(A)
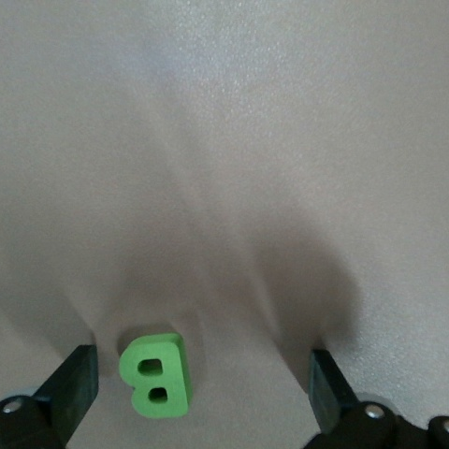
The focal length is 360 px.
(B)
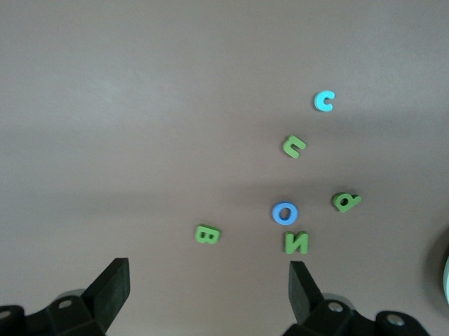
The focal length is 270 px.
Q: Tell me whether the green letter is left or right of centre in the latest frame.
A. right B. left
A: A. right
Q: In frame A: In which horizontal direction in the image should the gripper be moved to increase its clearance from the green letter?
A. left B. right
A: B. right
